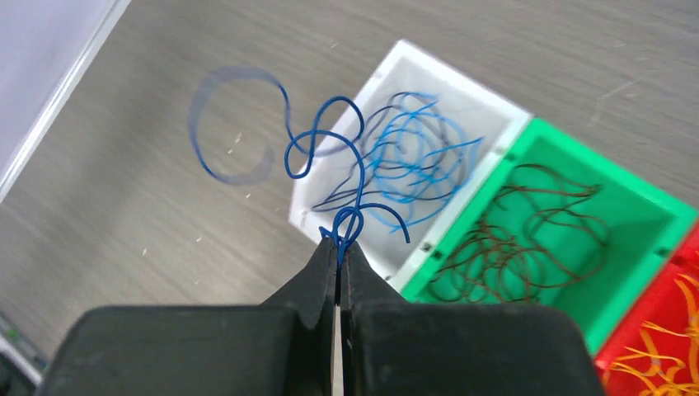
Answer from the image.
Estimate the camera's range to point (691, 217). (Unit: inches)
Maybe 9.1 in.
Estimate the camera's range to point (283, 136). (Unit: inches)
Maybe 15.1 in.
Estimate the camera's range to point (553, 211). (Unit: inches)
Maybe 12.4 in.
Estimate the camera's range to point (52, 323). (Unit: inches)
Maybe 16.3 in.
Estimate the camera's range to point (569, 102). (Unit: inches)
Maybe 12.9 in.
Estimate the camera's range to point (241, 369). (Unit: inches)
Maybe 1.2 in.
